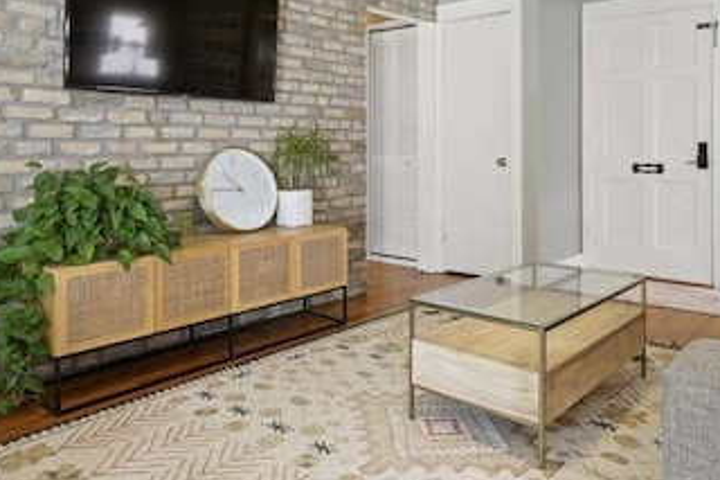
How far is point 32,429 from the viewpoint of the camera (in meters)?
2.43

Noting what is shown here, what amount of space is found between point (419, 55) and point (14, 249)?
10.8 ft

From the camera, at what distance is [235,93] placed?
3.37m

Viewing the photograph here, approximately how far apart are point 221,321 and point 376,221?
237cm

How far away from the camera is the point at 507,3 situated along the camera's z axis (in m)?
4.21

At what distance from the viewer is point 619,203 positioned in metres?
4.51

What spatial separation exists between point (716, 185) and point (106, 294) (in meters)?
3.78

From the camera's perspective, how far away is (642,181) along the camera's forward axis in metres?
4.36

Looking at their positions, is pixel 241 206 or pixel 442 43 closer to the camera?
pixel 241 206

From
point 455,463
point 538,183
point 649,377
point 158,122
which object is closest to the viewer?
point 455,463

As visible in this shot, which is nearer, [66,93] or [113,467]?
[113,467]

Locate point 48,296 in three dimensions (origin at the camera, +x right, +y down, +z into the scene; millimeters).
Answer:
(-1183, 189, 2531)

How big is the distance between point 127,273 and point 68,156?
0.64m

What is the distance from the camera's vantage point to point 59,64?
275 centimetres

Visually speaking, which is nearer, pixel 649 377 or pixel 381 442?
pixel 381 442

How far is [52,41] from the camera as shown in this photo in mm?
2712

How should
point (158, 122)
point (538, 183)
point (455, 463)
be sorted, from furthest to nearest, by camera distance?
point (538, 183), point (158, 122), point (455, 463)

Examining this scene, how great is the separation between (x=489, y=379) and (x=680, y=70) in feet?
10.4

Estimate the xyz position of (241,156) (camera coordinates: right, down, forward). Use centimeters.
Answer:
(-63, -48, 339)

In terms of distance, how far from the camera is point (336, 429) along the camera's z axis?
2305 mm

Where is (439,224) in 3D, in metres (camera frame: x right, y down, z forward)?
(0.67, -0.15, 4.90)

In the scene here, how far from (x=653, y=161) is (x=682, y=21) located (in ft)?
3.39

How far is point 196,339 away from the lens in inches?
133
